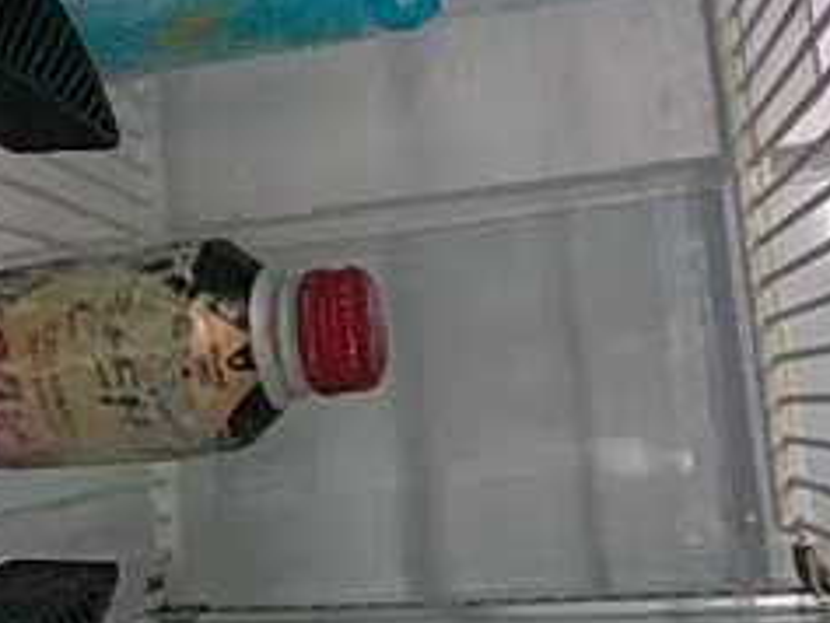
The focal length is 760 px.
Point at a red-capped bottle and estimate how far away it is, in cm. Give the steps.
Position in the image: (120, 358)
Edges: (141, 252), (172, 456)
Apparent size = sqrt((172 - 141)^2 + (456 - 252)^2) = 206 px
Real size ≈ 5.9 cm
Distance from the camera = focal length * real size / apparent size = 760 * 5.9 / 206 = 21.8 cm
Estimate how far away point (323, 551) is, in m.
0.360
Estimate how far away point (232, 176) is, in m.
0.380
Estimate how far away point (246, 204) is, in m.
0.378
